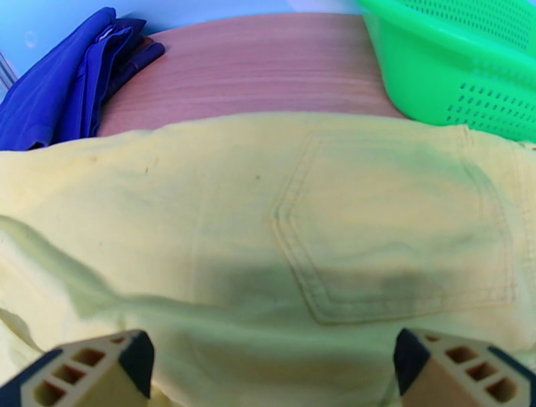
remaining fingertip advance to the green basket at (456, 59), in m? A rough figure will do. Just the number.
0.07

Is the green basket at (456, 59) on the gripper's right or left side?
right

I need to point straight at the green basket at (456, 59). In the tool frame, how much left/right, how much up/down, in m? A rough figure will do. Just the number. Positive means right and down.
[0.09, -0.11]

